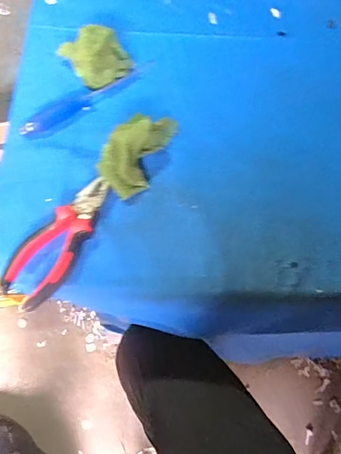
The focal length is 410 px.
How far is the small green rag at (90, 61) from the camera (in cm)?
51.0
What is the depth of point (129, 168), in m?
0.425
